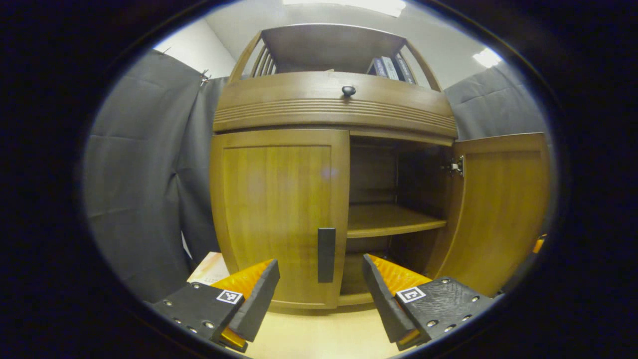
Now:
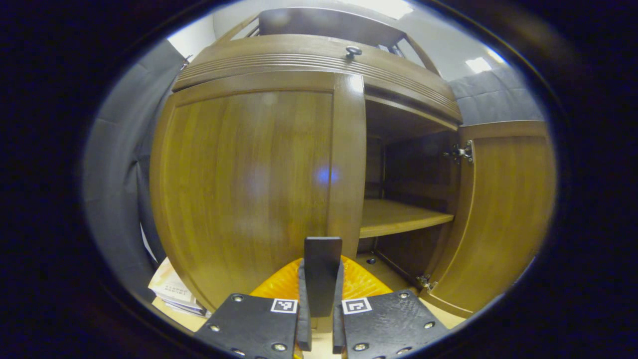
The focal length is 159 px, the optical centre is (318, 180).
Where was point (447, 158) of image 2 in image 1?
[443, 171]
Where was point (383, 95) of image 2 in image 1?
[375, 129]
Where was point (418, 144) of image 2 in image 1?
[422, 156]
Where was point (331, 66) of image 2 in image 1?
[332, 110]
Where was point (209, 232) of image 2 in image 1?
[256, 230]
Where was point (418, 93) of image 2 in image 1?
[409, 119]
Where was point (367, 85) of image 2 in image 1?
[360, 123]
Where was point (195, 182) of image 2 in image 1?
[247, 200]
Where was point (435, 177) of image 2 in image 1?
[434, 187]
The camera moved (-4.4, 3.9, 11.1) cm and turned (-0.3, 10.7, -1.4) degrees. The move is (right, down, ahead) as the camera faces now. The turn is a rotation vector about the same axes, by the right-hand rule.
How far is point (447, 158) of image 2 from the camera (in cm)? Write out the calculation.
Match in image 1: (443, 171)
Lens distortion: too large to triangulate
Depth by eye ≈ 31.2 cm
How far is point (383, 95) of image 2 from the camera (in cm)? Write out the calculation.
Match in image 1: (375, 129)
Lens distortion: too large to triangulate
Depth by eye ≈ 21.6 cm
